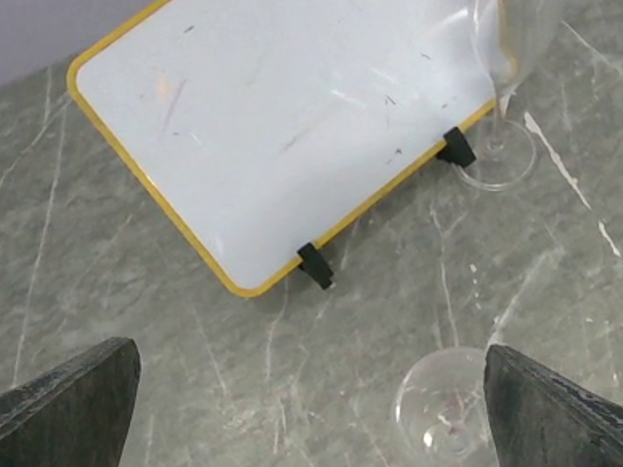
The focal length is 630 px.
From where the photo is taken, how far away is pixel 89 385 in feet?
0.387

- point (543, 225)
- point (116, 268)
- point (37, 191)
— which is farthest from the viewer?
point (37, 191)

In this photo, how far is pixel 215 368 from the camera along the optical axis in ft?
1.582

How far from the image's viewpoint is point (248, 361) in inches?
18.90

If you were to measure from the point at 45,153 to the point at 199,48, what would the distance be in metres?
0.233

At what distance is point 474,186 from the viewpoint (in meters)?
0.508

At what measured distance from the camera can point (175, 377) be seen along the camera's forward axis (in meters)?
0.485

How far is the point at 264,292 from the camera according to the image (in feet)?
1.558

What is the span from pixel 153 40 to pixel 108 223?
0.582ft

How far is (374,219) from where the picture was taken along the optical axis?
1.680ft

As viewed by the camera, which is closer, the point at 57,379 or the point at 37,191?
the point at 57,379

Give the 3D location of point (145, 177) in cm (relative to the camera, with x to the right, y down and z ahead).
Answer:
(-11.9, -4.0, 45.5)

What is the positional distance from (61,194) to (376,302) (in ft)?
1.019

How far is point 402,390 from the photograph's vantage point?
44.3 centimetres

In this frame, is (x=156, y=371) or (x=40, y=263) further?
(x=40, y=263)

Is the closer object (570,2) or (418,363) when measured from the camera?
(418,363)

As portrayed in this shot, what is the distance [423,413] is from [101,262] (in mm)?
299

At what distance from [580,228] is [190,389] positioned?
32.3 cm

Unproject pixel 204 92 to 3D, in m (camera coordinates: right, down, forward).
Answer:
(-0.077, -0.102, 0.464)

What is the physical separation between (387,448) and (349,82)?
272 millimetres

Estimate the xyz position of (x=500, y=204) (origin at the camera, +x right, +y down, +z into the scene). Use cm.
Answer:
(14.9, -2.2, 49.7)

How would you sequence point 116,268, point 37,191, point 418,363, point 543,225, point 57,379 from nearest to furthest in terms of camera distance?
point 57,379, point 418,363, point 543,225, point 116,268, point 37,191

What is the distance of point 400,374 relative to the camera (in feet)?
1.494
